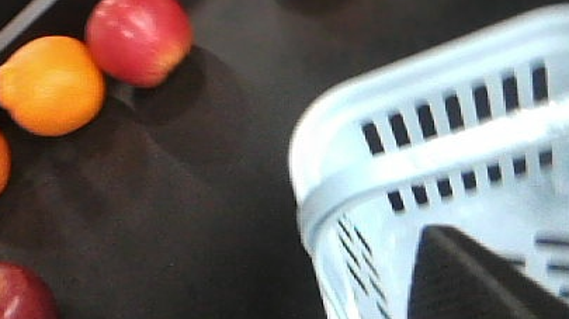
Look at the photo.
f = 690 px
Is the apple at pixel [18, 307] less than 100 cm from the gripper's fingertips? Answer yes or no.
yes
